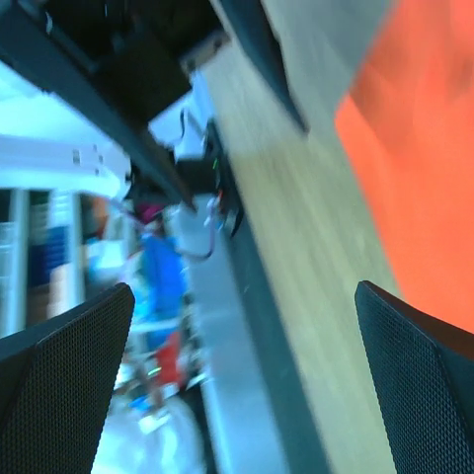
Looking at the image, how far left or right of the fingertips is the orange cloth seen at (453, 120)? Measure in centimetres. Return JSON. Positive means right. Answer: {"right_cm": 10.2}
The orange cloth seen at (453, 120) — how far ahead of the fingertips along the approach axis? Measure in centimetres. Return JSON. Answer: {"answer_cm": 8.4}
